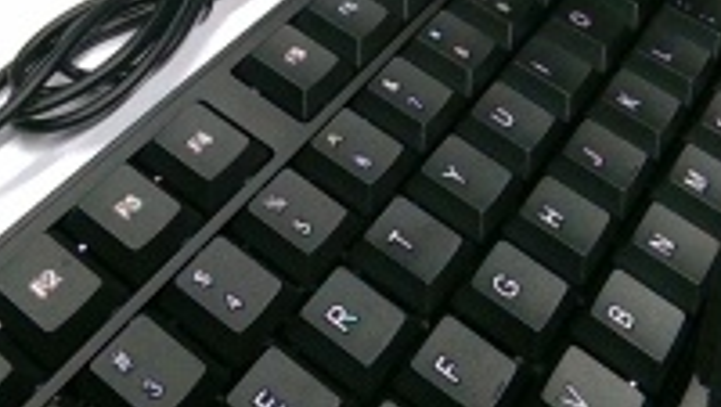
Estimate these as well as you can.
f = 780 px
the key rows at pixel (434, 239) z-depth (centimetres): 14
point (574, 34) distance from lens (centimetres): 18
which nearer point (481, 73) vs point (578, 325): point (578, 325)
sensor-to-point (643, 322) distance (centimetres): 14
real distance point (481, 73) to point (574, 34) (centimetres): 3
